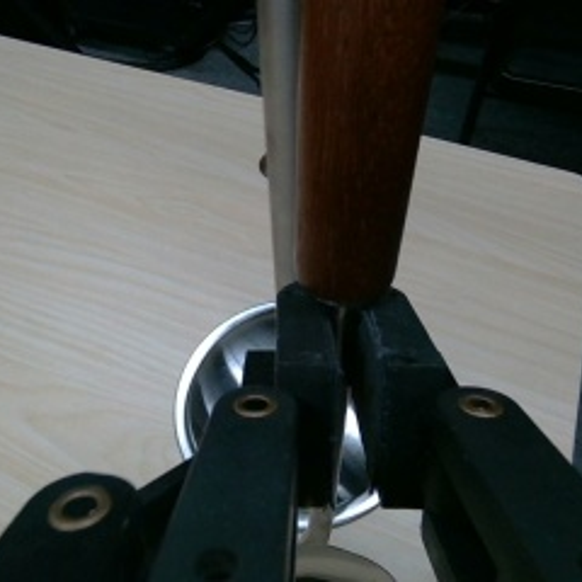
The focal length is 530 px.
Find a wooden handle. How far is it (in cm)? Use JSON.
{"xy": [367, 37], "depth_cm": 7.0}
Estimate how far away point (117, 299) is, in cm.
36.8
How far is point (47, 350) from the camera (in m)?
0.34
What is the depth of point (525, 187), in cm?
43.2
